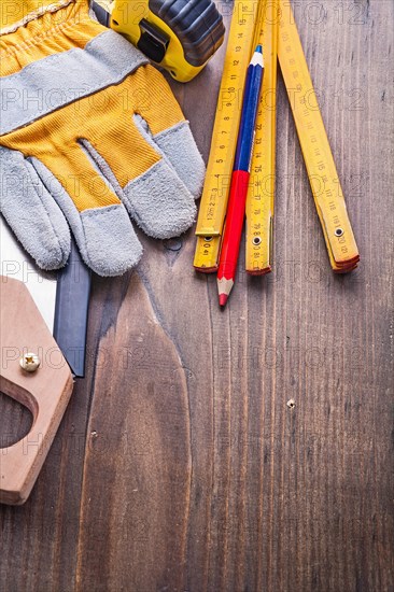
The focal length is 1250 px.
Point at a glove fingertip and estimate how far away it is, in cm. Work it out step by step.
Location: (109, 240)
Opposite edges: (97, 208), (121, 275)
Span in pixels = √((121 - 97)² + (275 - 208)²) = 71 px
Actual span ≈ 4.5 cm
Depth = focal length × actual span / span in pixels = 1250 × 4.5 / 71 = 79.2 cm
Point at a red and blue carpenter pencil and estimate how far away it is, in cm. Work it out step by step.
Location: (239, 177)
Opposite edges: (222, 306), (258, 45)
Span in pixels = √((258 - 222)² + (306 - 45)²) = 263 px
Actual span ≈ 17.2 cm
Depth = focal length × actual span / span in pixels = 1250 × 17.2 / 263 = 81.7 cm
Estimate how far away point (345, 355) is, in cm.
80.8
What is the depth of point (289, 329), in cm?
81.0
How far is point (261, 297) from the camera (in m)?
0.815
